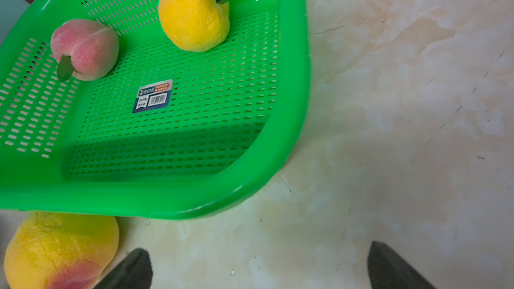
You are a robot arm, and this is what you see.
### Along the approach vector, what's the offset from the TCP to the green basket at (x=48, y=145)?
A: 78.0cm B: 153.8cm C: 20.0cm D: 39.5cm
C

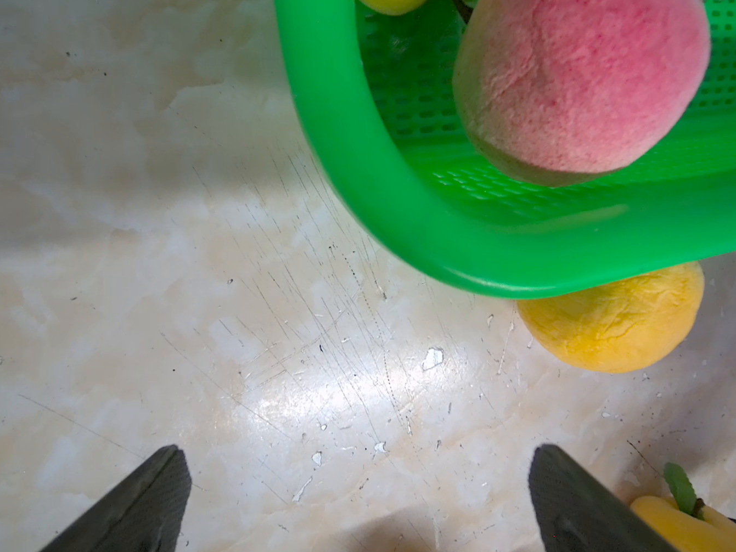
### Along the approach vector, what's the offset from the TCP to the green basket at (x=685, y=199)?
A: 7.7cm B: 4.8cm
B

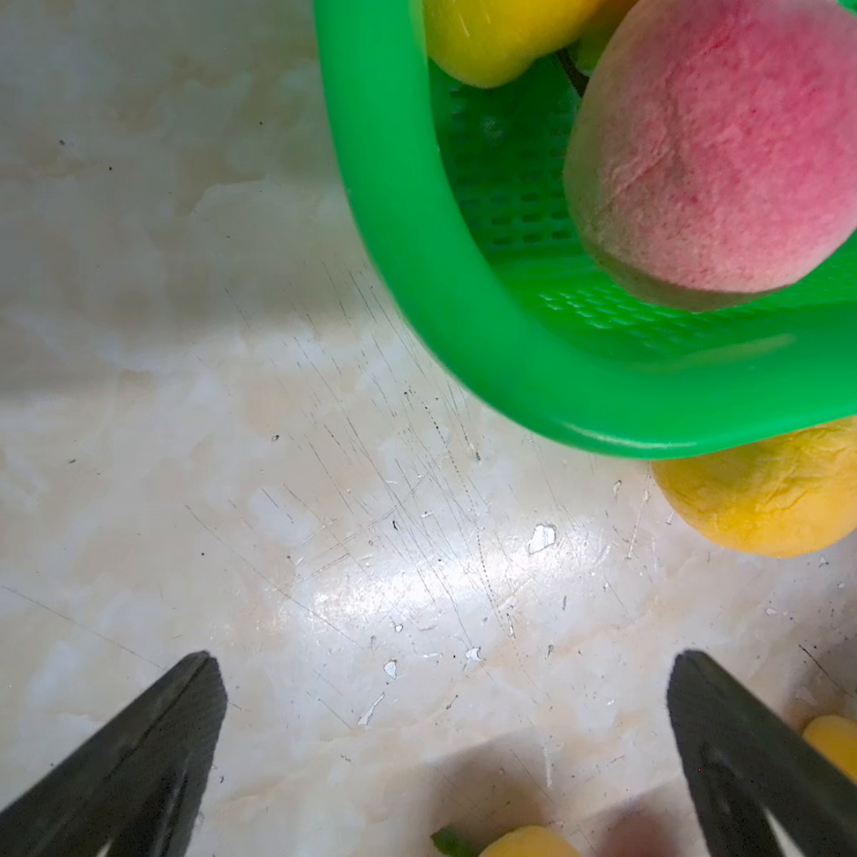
### Along the approach vector, what's the offset from the TCP to the green basket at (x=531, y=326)?
2.0cm

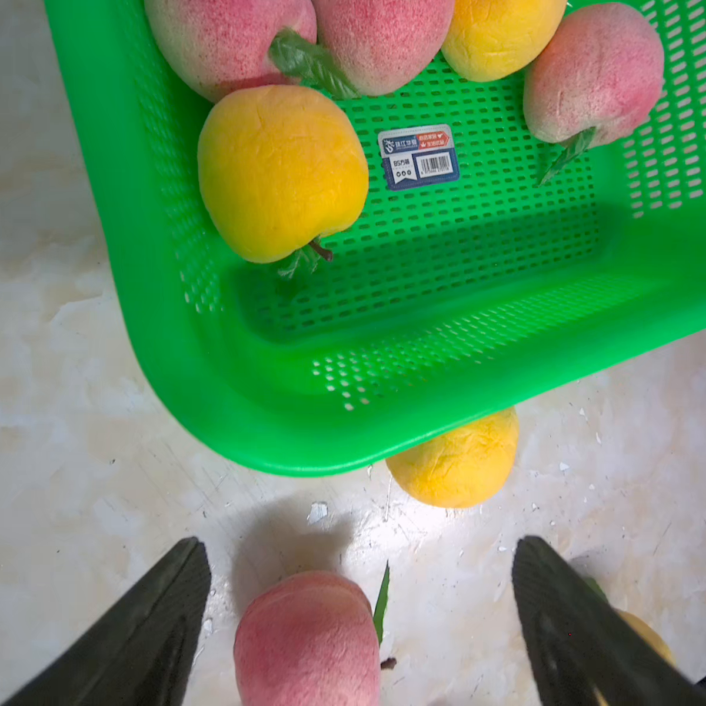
### Along the approach vector, what's the offset from the TCP to the pink peach at (x=212, y=35)?
A: 6.5cm B: 13.5cm C: 28.0cm D: 58.0cm
B

